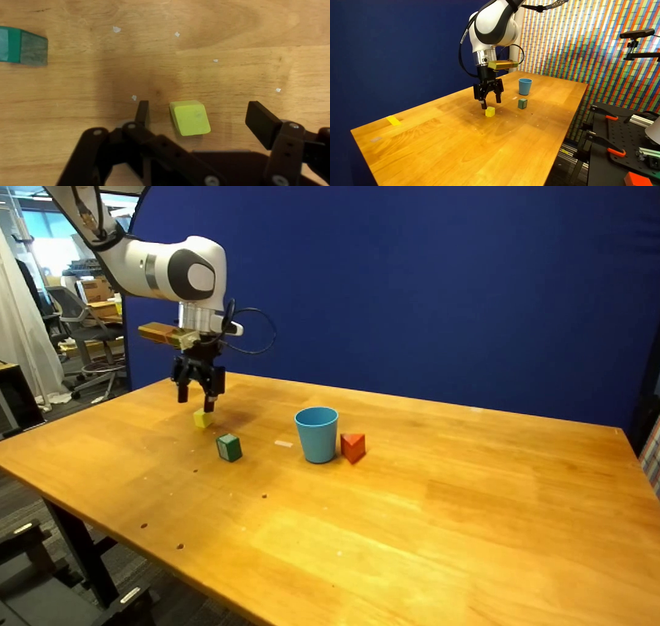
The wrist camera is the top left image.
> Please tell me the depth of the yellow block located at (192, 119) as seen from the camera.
about 19.6 centimetres
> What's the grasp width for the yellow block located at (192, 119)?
about 3.6 centimetres
